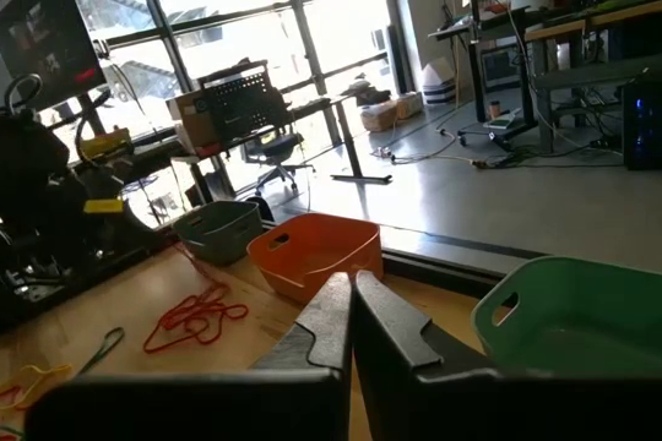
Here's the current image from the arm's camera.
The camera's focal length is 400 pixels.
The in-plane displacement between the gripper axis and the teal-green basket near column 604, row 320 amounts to 187 mm right and 104 mm down.
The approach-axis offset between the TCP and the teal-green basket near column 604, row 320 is 135 mm.
